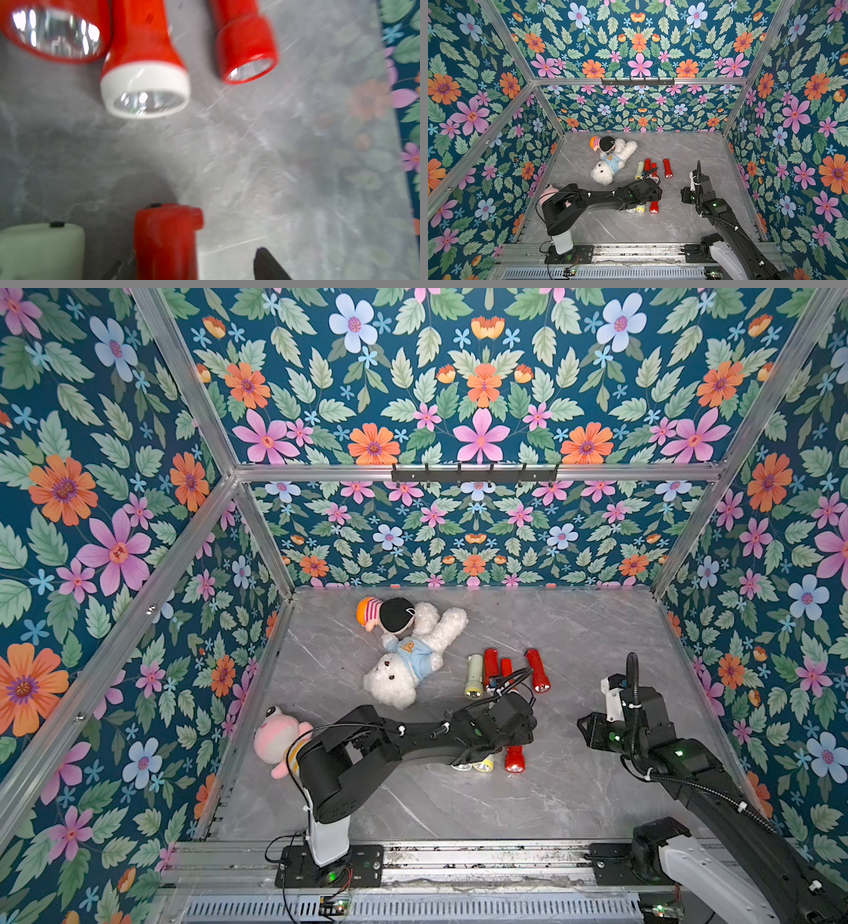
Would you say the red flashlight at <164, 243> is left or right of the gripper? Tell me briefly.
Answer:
left
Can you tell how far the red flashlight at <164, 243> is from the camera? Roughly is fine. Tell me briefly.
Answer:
Roughly 9 cm.
